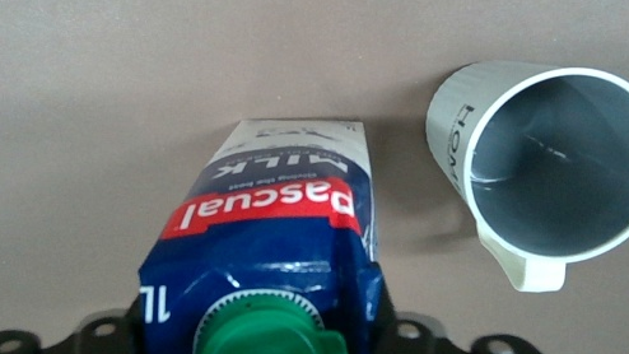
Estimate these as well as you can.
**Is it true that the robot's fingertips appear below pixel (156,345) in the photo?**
No.

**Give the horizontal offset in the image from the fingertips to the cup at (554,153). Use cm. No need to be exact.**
15 centimeters right, approximately.

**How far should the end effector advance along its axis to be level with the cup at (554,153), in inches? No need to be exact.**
I'd say 4 inches.

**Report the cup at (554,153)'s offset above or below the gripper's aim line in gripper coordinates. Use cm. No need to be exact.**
Move 3 centimeters up.

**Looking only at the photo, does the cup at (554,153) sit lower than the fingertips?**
No.

